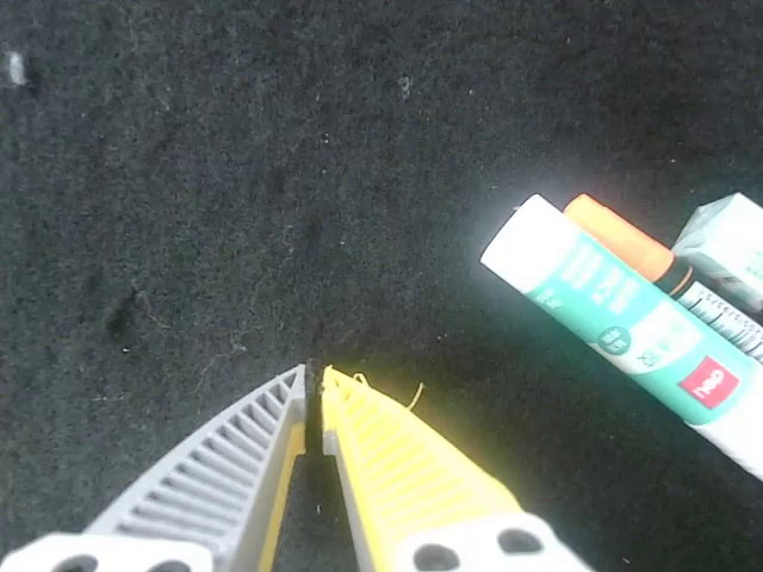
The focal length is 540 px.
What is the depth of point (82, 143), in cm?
14.6
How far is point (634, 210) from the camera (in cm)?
13.8
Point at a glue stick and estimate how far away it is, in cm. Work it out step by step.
Position in the image: (541, 253)
Edges: (620, 369), (673, 301)
Apparent span = √((673 − 620)² + (369 − 301)²) = 86 px
Actual span ≈ 1.9 cm
Distance from the camera = focal length × actual span / apparent span = 540 × 1.9 / 86 = 11.9 cm
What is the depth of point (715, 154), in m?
0.139
